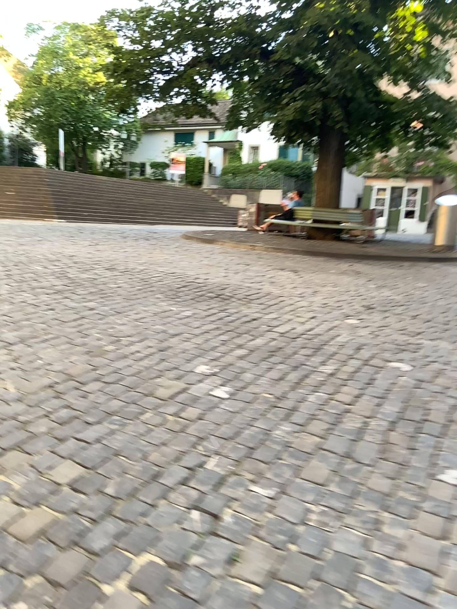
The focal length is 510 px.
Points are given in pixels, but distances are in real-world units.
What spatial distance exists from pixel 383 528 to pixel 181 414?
3.85 ft

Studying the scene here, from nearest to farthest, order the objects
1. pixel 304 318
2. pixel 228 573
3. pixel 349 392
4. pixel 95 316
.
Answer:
pixel 228 573, pixel 349 392, pixel 95 316, pixel 304 318

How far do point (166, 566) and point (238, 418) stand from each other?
111cm

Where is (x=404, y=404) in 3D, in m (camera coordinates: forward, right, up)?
(3.04, 1.06, -0.64)

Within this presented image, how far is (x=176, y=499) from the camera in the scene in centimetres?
198

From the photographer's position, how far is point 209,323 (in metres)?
4.37

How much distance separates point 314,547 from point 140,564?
605 millimetres

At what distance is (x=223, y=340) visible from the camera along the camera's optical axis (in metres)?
3.98

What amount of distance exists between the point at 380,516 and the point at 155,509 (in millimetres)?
883

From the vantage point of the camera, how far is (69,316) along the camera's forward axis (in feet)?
13.9

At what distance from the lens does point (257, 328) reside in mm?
4371

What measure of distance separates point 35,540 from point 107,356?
175 centimetres

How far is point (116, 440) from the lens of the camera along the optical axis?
93.4 inches

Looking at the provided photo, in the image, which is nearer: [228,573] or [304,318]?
[228,573]

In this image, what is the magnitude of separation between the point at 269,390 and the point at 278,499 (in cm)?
110

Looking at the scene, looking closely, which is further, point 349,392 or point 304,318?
point 304,318

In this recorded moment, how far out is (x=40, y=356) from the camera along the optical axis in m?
3.30

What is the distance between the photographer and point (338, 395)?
123 inches

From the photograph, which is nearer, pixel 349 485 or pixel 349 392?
pixel 349 485

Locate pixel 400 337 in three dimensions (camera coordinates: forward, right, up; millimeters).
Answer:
(4406, 1497, -348)

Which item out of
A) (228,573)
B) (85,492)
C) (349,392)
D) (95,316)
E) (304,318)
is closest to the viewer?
(228,573)

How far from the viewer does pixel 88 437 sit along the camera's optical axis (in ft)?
7.77

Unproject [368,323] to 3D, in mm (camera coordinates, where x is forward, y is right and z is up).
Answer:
(4766, 1329, -242)
